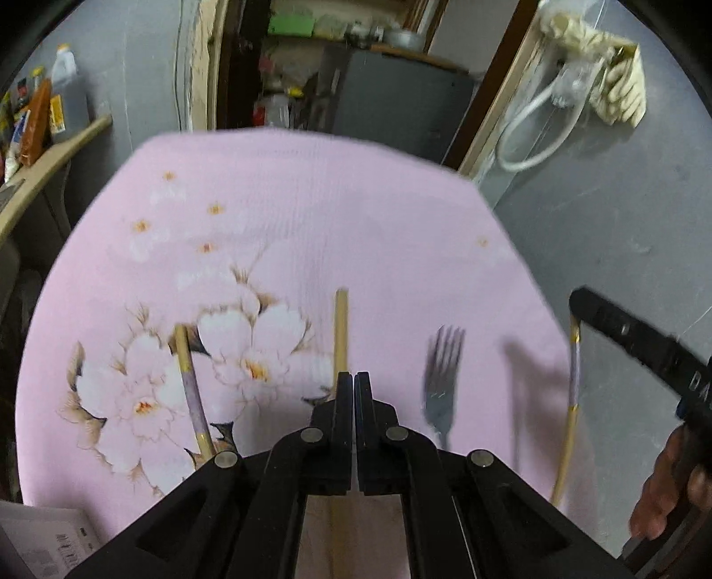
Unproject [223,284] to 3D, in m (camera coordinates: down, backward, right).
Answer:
(-0.017, -0.166, -0.084)

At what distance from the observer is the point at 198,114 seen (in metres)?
0.408

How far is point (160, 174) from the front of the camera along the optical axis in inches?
7.67

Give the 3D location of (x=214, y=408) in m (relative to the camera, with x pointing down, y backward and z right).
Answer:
(0.052, -0.127, -0.074)

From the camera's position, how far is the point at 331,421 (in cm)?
9.0

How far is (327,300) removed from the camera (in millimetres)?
180

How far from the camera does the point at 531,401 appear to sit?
0.176 metres

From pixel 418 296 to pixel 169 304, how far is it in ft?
0.581

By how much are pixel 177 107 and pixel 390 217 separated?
547 millimetres

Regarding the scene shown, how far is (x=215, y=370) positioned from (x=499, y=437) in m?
0.187

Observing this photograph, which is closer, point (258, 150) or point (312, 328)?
point (312, 328)

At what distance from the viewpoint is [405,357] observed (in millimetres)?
173

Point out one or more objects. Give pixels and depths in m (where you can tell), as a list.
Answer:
- plain wooden chopstick (341, 325): 0.174 m
- purple band (190, 388)
- pink flowered cloth (357, 214): 0.236 m
- metal fork (441, 382): 0.169 m

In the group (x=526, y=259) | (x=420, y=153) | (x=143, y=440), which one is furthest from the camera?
(x=420, y=153)

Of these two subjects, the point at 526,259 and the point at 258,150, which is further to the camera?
the point at 526,259

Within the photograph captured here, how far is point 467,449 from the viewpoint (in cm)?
14.7

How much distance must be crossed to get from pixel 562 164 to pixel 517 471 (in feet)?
2.319

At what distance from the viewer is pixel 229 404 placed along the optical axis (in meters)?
0.131
